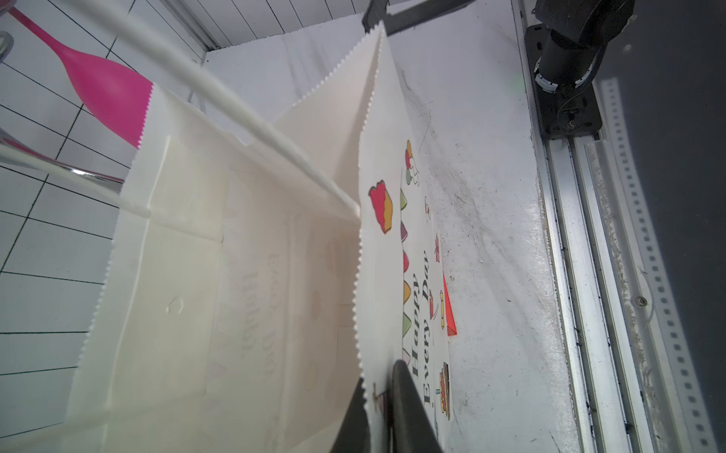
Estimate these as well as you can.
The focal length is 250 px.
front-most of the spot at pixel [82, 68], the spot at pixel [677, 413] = spot at pixel [677, 413]
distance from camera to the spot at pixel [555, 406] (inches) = 10.4
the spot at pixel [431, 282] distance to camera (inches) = 7.7
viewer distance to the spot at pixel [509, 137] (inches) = 14.4
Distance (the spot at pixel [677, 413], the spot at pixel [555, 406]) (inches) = 4.0
